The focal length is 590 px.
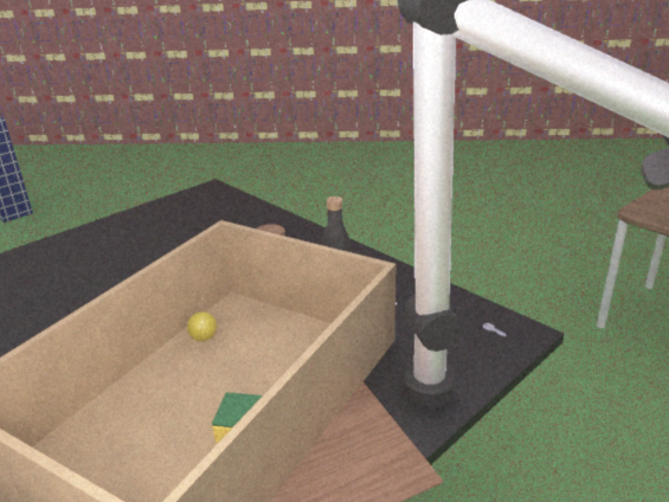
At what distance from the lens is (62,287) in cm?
135.0

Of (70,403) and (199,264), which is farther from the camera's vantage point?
(199,264)

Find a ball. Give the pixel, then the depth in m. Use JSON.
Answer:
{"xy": [201, 326], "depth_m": 1.119}

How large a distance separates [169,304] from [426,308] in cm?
51.2

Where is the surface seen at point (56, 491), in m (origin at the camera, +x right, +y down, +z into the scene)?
(-0.327, 0.283, 0.698)

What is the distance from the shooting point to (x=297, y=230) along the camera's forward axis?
5.114 ft

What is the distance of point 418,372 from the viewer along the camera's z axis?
0.980 metres

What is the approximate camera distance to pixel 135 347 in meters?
1.082

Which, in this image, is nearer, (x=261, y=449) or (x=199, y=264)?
(x=261, y=449)

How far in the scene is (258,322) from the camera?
1200mm

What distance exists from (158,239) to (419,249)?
891 mm

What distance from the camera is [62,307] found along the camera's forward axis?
127.8 centimetres

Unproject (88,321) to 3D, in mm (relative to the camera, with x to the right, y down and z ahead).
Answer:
(-405, 116, 973)

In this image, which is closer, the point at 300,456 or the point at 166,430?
the point at 300,456

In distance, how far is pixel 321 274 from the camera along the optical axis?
1142 mm

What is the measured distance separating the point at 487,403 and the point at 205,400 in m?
0.473

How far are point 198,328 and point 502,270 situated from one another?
5.671ft

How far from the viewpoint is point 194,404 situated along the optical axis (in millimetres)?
1002
